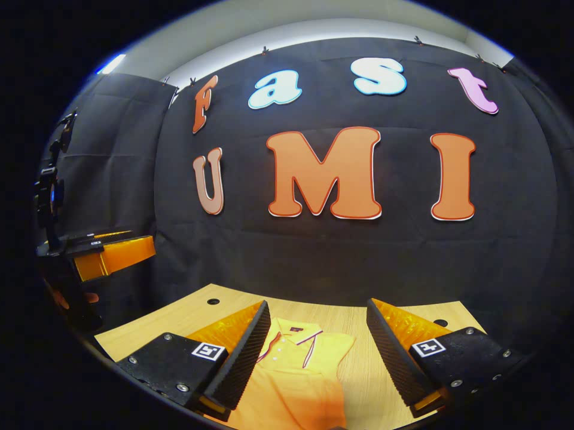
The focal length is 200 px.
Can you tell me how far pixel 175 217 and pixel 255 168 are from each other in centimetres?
49.1

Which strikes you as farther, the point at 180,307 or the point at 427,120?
the point at 180,307

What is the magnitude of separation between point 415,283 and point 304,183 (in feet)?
1.70

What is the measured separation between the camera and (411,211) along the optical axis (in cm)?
45.7

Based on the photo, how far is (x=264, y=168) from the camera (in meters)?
0.62

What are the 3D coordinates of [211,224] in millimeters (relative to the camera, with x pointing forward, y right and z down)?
(750, -314, 41)

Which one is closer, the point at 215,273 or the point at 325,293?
the point at 325,293

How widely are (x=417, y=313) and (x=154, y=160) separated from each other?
137.9 cm

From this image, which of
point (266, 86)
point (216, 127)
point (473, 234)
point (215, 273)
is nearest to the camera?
point (473, 234)

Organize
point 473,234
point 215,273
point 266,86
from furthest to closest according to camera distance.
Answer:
1. point 215,273
2. point 266,86
3. point 473,234

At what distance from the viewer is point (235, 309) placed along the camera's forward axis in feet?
1.99

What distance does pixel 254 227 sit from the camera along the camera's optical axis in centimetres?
67.0

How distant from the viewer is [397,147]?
0.44 meters

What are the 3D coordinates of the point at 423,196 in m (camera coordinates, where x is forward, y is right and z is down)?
(0.435, 0.375, -0.062)

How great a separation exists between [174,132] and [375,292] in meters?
1.19

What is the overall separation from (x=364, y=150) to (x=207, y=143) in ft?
1.95

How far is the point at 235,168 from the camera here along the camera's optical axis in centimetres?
65.7

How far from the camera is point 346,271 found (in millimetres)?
571

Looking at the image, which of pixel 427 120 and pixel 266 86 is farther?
pixel 266 86

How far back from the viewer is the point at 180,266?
0.86 m

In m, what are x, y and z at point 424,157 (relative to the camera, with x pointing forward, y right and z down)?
(0.415, 0.381, -0.192)

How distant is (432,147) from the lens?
0.40 metres

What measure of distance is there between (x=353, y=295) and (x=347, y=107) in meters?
0.71
